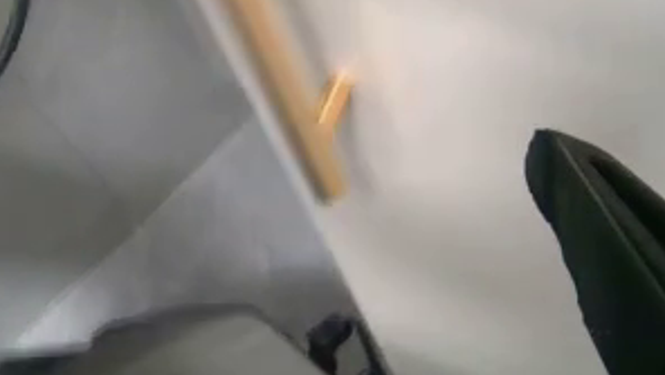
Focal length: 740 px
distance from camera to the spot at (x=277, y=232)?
92.7 centimetres
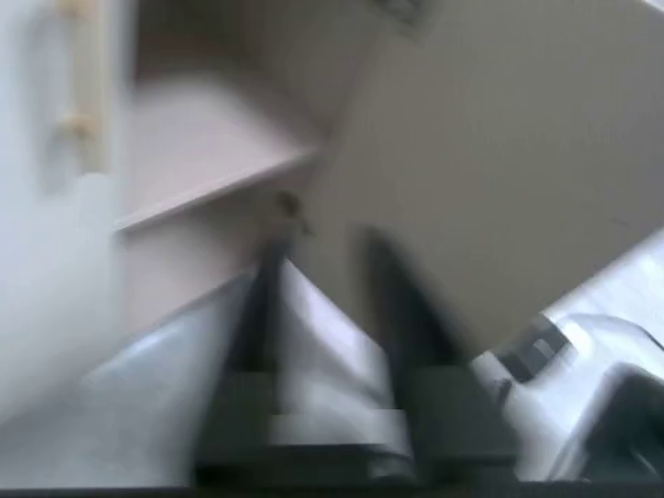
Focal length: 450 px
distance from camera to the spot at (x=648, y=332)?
129.9 centimetres
